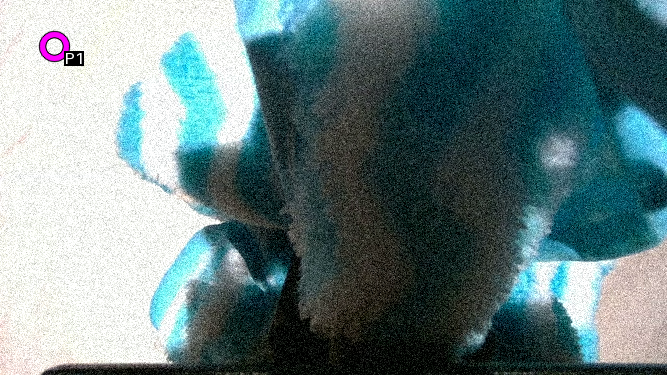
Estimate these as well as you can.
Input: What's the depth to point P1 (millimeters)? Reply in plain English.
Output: 136 millimeters, roughly.
